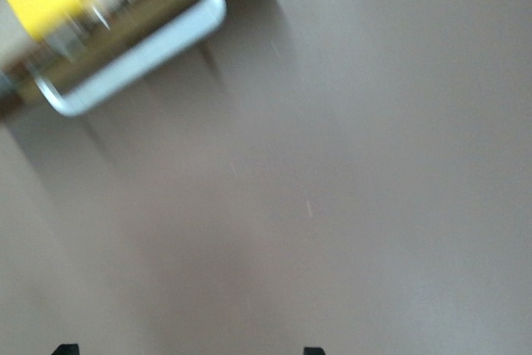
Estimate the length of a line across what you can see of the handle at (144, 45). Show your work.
Physical size ≈ 16.4 cm
Endpoints: (48, 100), (224, 1)
Size in the image = √((224 − 48)² + (100 − 1)²) = 202 px
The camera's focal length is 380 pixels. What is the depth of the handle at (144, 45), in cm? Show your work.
Distance from the camera = focal length × physical size ÷ size in the image = 380 × 16.4 ÷ 202 = 30.9 cm
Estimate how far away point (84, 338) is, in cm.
54.5
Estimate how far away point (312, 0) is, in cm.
41.7
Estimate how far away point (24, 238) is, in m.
0.52
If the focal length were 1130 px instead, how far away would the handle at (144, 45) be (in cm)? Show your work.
Distance from the camera = focal length × physical size ÷ size in the image = 1130 × 16.4 ÷ 202 = 91.7 cm
